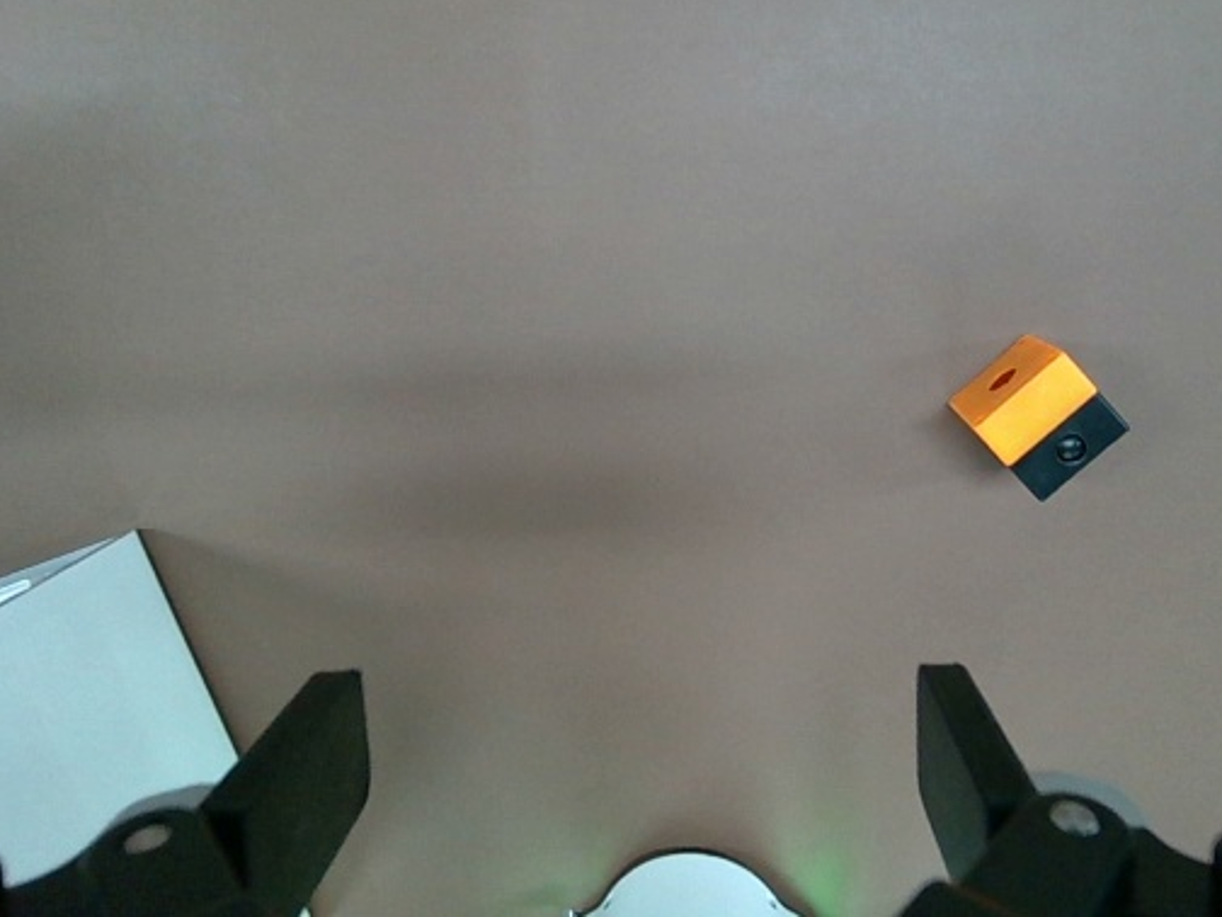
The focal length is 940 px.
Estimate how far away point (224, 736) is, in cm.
68.6
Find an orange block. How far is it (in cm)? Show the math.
Location: (1034, 384)
Edge pixels: (978, 435), (1067, 356)
Size in the image = √((1067 - 978)² + (435 - 356)²) = 119 px
Real size ≈ 7.1 cm
Distance from the camera = focal length · real size / size in the image = 940 · 7.1 / 119 = 56.1 cm
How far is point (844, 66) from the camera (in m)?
0.607
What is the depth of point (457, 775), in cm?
70.3
